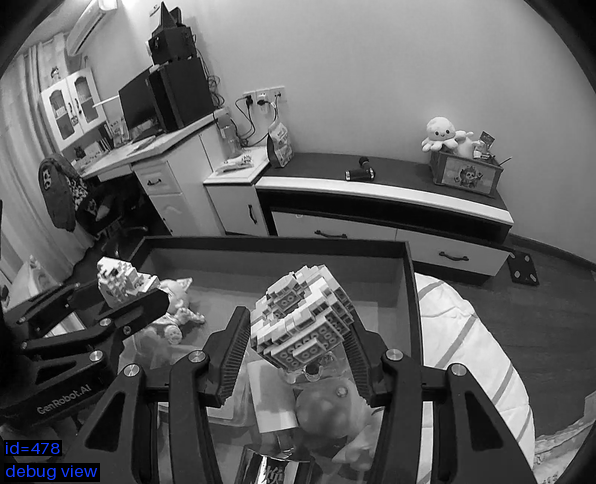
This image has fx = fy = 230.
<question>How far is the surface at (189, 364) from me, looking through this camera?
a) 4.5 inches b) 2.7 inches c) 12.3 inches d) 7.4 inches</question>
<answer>b</answer>
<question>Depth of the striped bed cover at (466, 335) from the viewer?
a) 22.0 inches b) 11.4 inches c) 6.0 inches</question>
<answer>c</answer>
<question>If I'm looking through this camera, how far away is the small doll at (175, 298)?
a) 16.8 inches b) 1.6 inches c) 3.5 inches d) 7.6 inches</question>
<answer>d</answer>
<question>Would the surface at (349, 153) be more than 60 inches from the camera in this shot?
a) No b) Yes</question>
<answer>a</answer>
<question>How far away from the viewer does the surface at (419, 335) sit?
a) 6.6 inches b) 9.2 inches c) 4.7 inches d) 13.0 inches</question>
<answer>c</answer>
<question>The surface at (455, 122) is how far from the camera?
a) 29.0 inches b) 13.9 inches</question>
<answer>a</answer>
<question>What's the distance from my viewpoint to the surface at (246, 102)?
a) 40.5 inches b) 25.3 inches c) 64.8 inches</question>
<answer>a</answer>
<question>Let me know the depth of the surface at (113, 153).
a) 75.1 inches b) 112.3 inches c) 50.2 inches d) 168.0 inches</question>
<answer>c</answer>
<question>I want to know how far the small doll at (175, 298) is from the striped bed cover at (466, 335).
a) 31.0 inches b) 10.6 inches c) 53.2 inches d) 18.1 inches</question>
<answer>b</answer>
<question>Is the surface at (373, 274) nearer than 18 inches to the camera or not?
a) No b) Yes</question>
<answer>b</answer>
